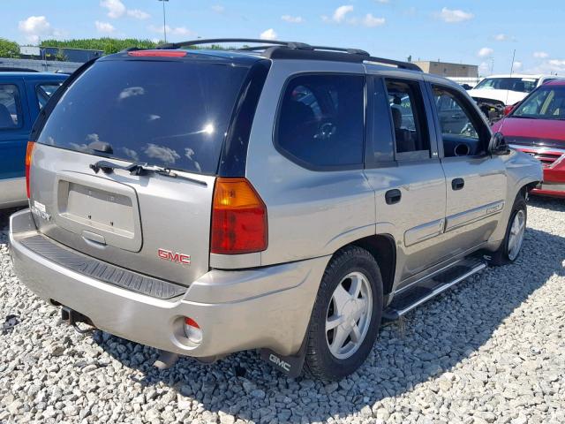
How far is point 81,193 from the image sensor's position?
111 inches

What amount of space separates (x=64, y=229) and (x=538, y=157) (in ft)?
23.8

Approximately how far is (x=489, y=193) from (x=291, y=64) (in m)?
2.50

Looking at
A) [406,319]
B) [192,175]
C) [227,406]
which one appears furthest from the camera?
[406,319]

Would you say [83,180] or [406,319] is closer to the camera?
[83,180]

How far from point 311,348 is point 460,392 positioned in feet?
3.28

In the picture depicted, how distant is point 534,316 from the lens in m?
4.25

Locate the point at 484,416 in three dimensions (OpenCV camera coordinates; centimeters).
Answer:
(113, 115, 295)

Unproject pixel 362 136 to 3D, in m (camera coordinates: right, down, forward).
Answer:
(0.48, -0.45, 3.14)

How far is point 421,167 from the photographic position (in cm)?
358

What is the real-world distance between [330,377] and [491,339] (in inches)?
57.1

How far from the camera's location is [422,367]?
3410 millimetres

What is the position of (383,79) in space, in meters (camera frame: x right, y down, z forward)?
(0.65, -0.85, 3.38)

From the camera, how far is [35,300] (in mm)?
4062

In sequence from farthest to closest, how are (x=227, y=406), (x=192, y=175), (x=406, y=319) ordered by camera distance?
(x=406, y=319)
(x=227, y=406)
(x=192, y=175)

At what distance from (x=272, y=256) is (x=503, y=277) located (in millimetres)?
3380

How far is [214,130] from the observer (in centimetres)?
245

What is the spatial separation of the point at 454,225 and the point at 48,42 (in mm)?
63885

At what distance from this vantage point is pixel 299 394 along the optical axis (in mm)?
3041

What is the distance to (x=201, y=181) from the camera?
240 cm

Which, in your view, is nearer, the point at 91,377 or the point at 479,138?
the point at 91,377

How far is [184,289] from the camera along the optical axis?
2.47m

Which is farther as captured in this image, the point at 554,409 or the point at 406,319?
the point at 406,319
